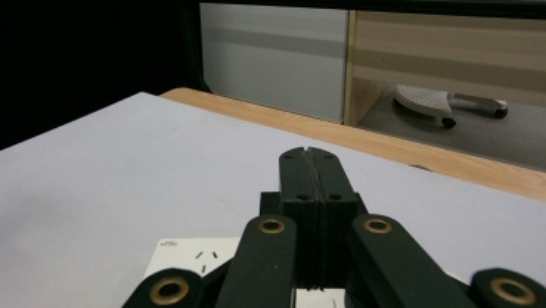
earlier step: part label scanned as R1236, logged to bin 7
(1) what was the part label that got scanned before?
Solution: it was R1236
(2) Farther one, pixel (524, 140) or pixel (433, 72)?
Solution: Pixel (524, 140)
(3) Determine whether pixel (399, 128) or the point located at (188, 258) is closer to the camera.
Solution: The point located at (188, 258)
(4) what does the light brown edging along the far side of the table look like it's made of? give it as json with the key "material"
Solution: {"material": "wood"}
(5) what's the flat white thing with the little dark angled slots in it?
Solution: it looks like a power outlet plate.
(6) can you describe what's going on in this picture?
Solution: a black robot gripper with its fingers closed is over a pale tabletop, partly blocking a white plate with slots in it. behind the table there are some office panels and part of a wheeled base on the floor.
